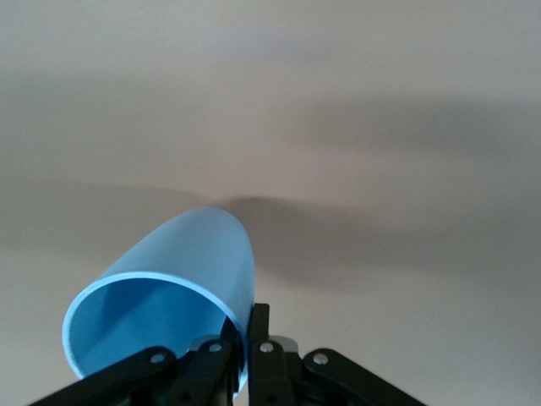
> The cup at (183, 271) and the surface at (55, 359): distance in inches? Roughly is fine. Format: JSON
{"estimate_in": 14}
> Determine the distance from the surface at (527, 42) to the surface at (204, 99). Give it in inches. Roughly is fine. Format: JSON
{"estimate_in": 8}
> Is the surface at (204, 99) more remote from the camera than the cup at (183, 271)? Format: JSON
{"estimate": true}
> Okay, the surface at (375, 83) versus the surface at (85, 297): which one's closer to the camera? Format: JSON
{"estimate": "surface at (85, 297)"}
